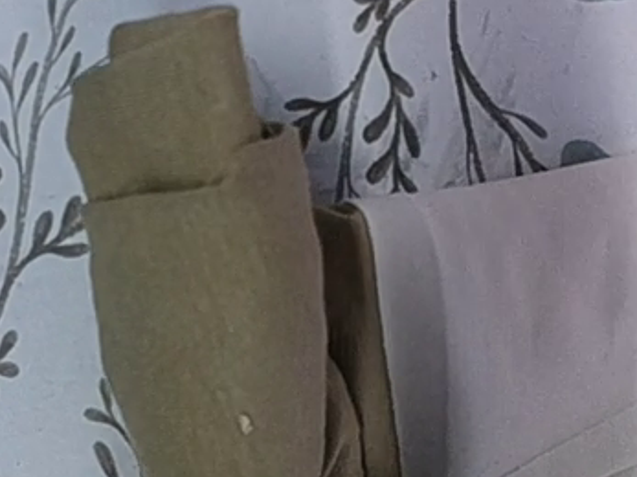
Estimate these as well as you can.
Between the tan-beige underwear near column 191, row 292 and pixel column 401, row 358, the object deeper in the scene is pixel column 401, row 358.
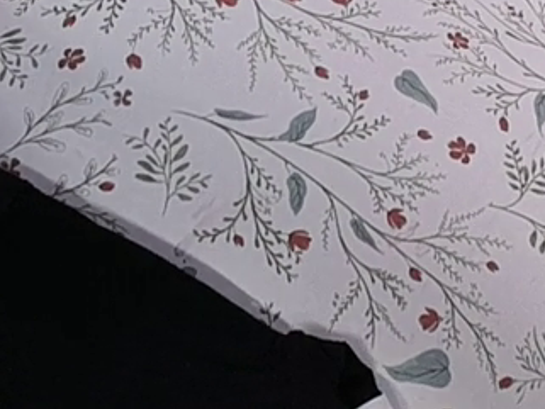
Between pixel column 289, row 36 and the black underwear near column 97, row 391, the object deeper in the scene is pixel column 289, row 36.
